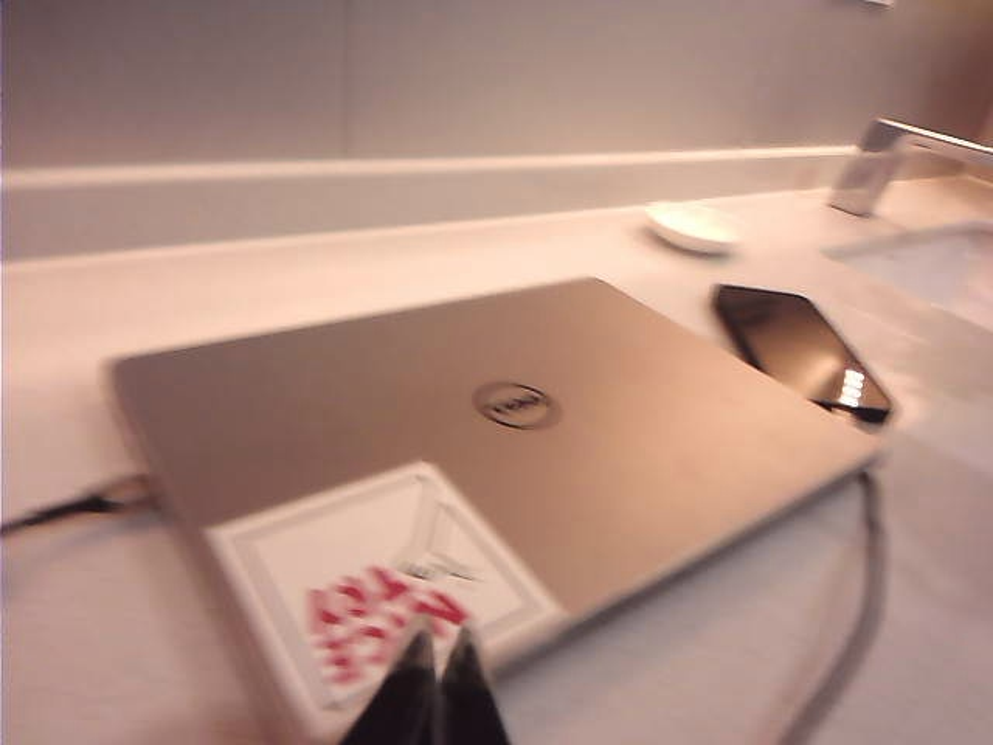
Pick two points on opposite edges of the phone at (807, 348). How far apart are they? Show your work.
Physical span ≈ 15.0 cm
Edge pixels: (714, 293), (890, 398)
Span in pixels = √((890 − 714)² + (398 − 293)²) = 205 px
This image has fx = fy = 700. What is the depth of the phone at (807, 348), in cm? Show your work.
Depth = focal length × physical span ÷ span in pixels = 700 × 15.0 ÷ 205 = 51.2 cm
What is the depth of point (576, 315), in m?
0.452
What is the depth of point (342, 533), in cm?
26.2
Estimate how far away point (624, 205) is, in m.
0.740
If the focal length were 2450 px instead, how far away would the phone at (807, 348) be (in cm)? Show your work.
Depth = focal length × physical span ÷ span in pixels = 2450 × 15.0 ÷ 205 = 179.3 cm
